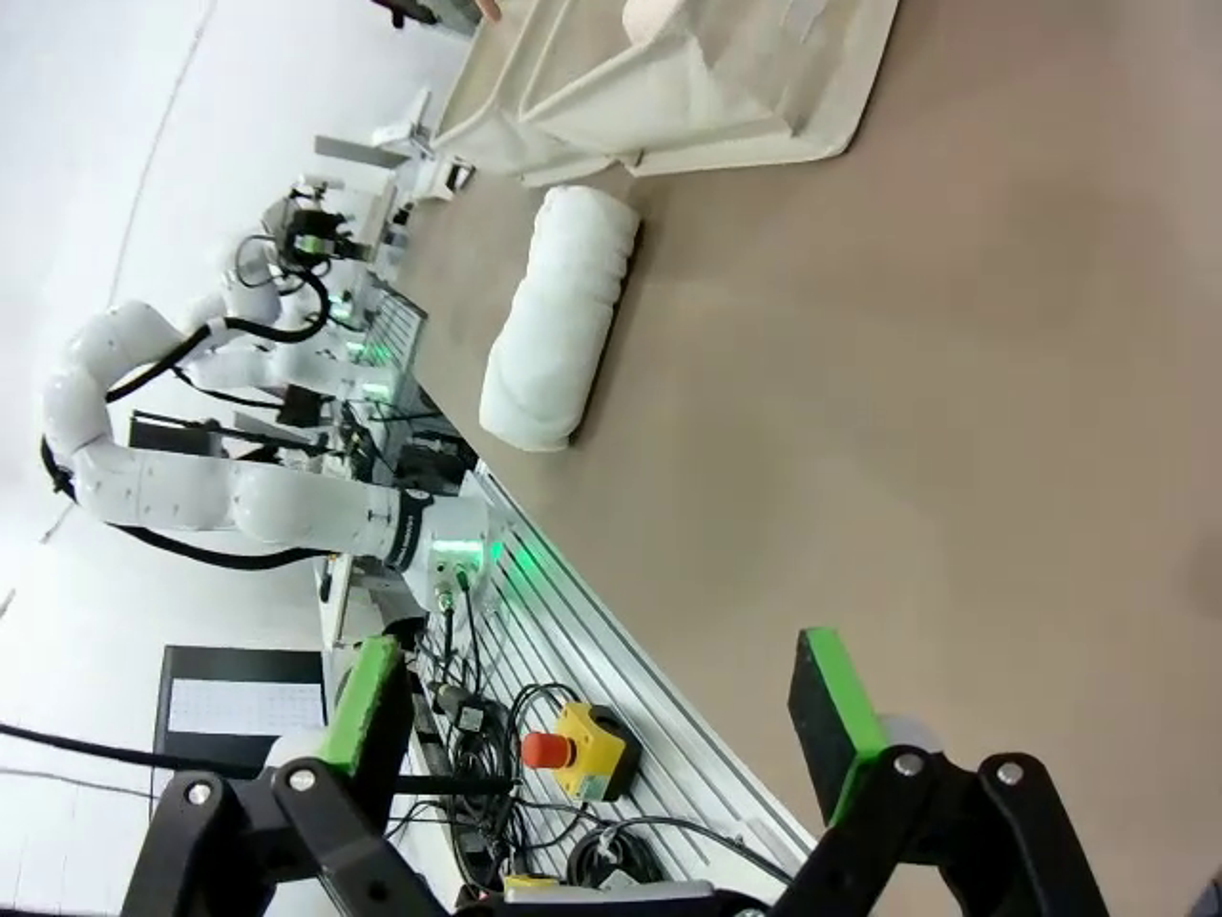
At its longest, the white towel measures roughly 21.0 cm.
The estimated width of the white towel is 8.0 cm.
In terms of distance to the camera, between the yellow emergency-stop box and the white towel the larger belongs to the yellow emergency-stop box.
